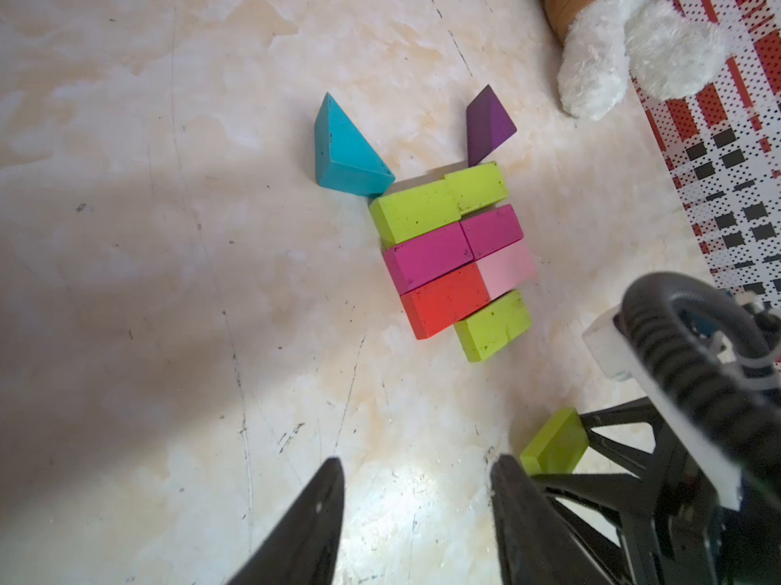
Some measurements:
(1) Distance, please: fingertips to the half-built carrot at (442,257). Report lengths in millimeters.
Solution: About 147 millimeters straight-line.
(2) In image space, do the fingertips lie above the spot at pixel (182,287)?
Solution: No.
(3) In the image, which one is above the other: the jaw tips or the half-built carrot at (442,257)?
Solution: In the image, the half-built carrot at (442,257) is above the jaw tips.
